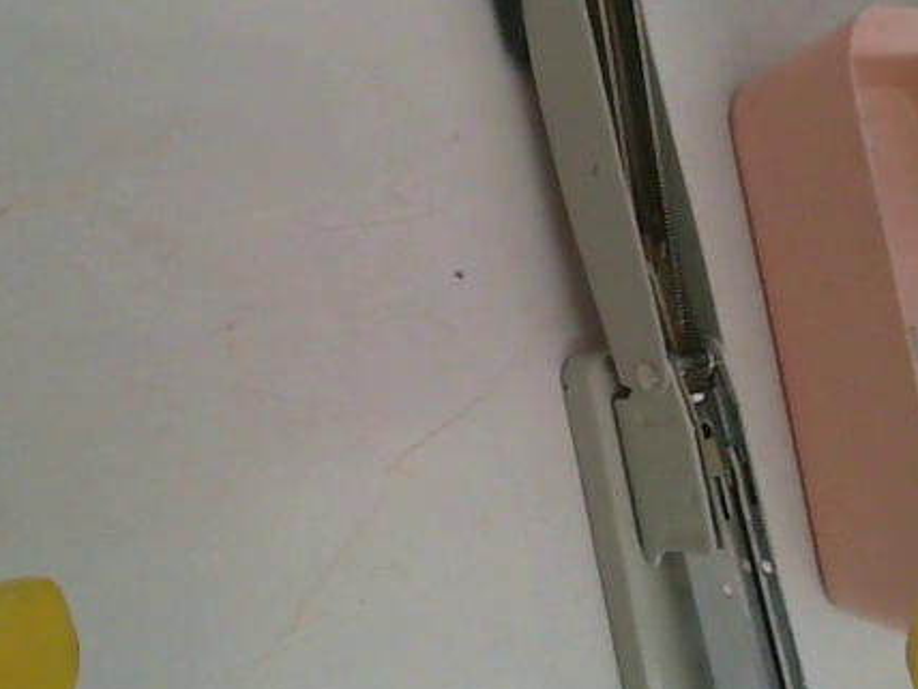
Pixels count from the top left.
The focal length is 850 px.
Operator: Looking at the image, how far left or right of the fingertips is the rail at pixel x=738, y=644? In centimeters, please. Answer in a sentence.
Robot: Compared with the fingertips, the rail at pixel x=738, y=644 sits off to the side by 5.6 cm to the right.
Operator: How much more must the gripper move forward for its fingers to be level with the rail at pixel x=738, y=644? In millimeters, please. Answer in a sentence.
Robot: The fingertips would come level with the rail at pixel x=738, y=644 after a forward move of 66 mm.
